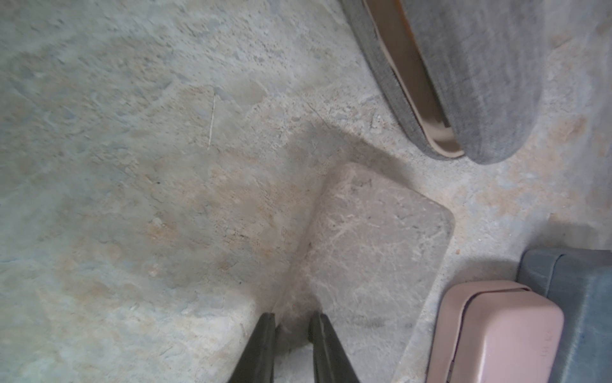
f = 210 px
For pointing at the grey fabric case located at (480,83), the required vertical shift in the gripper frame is up.
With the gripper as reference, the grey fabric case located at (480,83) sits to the right.
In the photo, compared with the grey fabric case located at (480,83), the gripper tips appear lower.
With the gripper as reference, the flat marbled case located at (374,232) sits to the right.
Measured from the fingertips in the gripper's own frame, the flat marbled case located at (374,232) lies 33 millimeters right, 34 millimeters up and 15 millimeters forward.
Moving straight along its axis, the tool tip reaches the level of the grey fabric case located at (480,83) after 24 millimeters.
